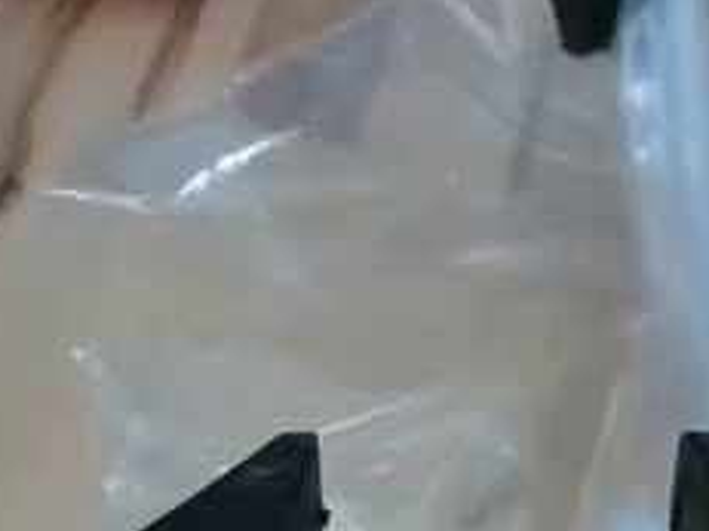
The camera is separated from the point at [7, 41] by 31.5 cm.
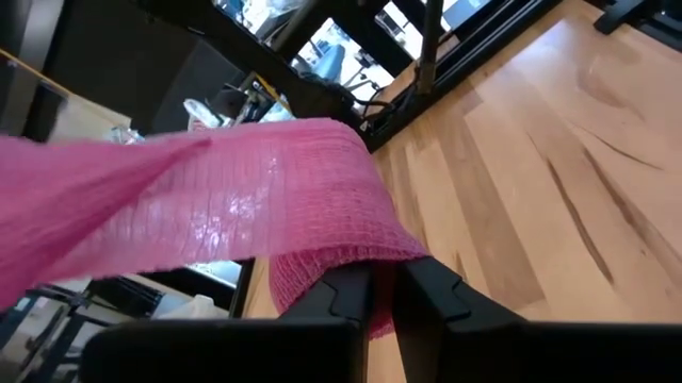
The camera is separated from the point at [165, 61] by 319.4 cm.
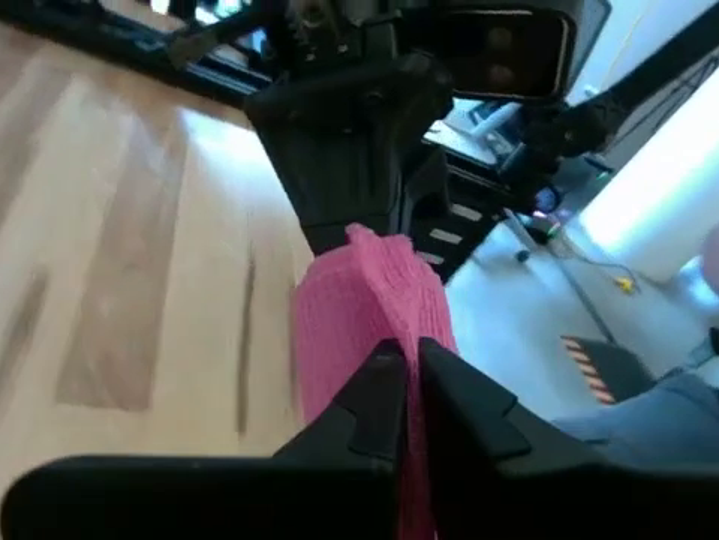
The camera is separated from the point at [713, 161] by 273.8 cm.
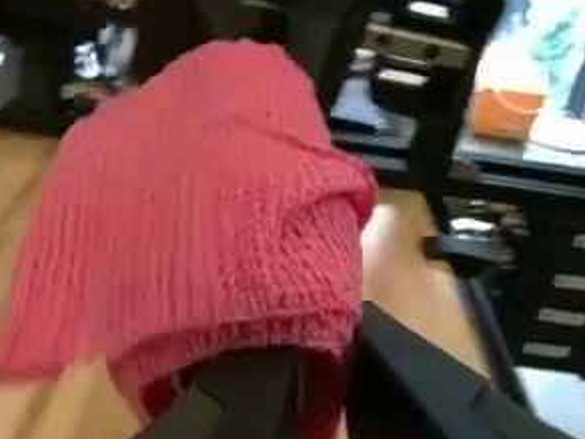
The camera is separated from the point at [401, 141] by 61.9 cm.
